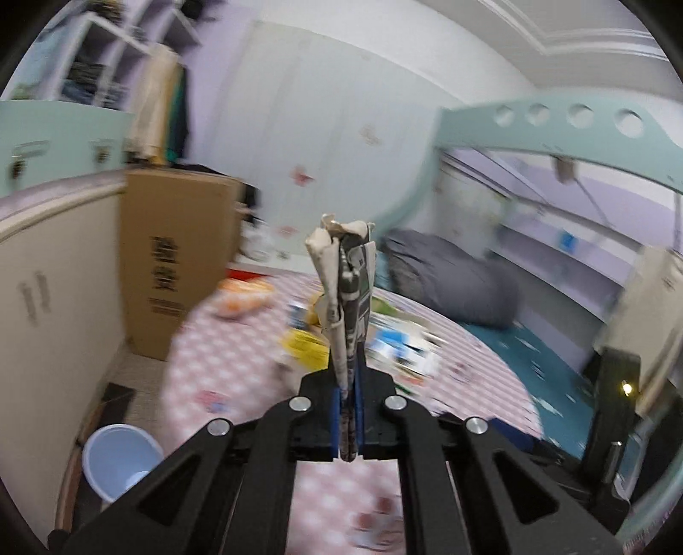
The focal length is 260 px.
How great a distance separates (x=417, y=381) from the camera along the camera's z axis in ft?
1.12

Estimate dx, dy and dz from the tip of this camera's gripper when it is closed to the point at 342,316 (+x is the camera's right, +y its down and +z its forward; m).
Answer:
(0.000, -0.025, -0.046)

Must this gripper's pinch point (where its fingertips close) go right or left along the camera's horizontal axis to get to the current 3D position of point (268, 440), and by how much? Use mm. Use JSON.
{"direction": "left", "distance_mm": 21}

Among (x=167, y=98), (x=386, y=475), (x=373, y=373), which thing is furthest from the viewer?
(x=167, y=98)

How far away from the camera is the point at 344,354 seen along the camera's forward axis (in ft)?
0.29

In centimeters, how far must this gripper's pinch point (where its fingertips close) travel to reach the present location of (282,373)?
17.8

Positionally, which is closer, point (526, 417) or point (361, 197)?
point (526, 417)

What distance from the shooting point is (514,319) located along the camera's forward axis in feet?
4.59

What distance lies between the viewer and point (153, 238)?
76.4 centimetres

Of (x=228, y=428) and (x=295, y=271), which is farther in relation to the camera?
(x=295, y=271)

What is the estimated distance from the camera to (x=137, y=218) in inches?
28.08

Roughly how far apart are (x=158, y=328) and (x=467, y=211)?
2.10 meters

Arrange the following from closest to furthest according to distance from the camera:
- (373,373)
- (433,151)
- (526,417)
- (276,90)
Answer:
(373,373)
(526,417)
(276,90)
(433,151)

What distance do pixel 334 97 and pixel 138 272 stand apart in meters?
1.40

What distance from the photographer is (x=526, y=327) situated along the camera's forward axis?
159.5 centimetres

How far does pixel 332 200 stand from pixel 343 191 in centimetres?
8.7

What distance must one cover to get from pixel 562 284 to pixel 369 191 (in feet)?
4.80

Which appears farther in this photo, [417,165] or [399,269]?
[417,165]

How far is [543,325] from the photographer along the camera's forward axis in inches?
57.28

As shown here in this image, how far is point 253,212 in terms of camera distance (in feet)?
4.43

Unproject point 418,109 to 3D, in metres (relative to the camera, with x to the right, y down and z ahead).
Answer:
(0.499, -1.172, 1.416)

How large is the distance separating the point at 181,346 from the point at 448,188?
1884 mm

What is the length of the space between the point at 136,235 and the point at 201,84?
0.97 m

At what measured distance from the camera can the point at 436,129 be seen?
4.906 feet

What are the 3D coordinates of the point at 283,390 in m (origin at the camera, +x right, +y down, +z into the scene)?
(-0.065, 0.114, 0.262)

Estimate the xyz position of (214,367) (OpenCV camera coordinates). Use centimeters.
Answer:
(-14.3, 9.1, 25.6)

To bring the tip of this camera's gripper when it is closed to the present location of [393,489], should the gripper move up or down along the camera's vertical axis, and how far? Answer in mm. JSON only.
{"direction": "down", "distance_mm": 148}
